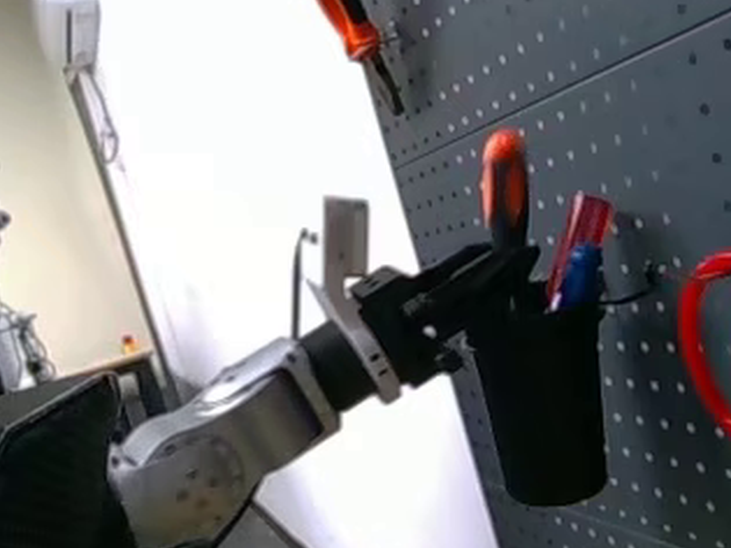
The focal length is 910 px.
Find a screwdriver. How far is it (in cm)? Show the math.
Location: (504, 163)
Edge pixels: (504, 128), (504, 249)
Size in the image = 249 − 128 = 121 px
Real size ≈ 6.3 cm
Distance from the camera = focal length × real size ÷ size in the image = 910 × 6.3 ÷ 121 = 47.4 cm
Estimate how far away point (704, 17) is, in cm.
40.0
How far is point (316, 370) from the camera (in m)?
0.483
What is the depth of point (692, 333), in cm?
44.1
